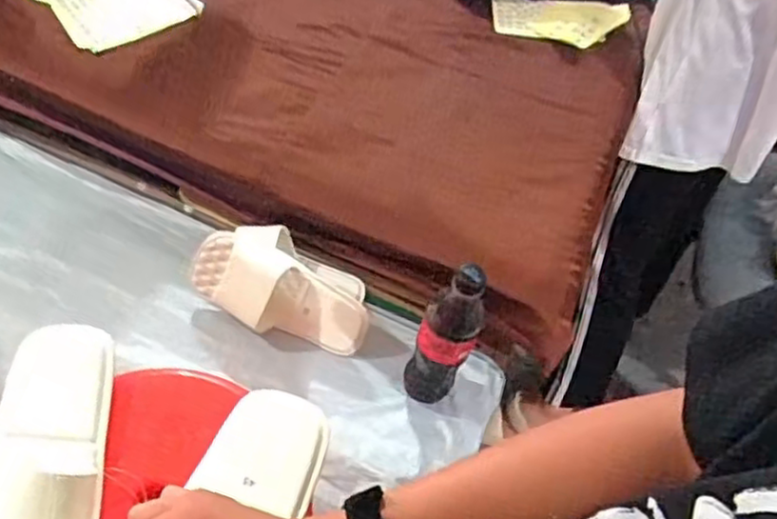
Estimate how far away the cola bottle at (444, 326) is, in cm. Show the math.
Endpoints: (472, 264), (424, 404)
Actual span: about 16.6 cm
Span in the image = sqrt((472 - 424)^2 + (404 - 264)^2) = 148 px
Focal length: about 710 px
Distance from the camera = focal length * actual span / span in the image = 710 * 16.6 / 148 = 79.6 cm
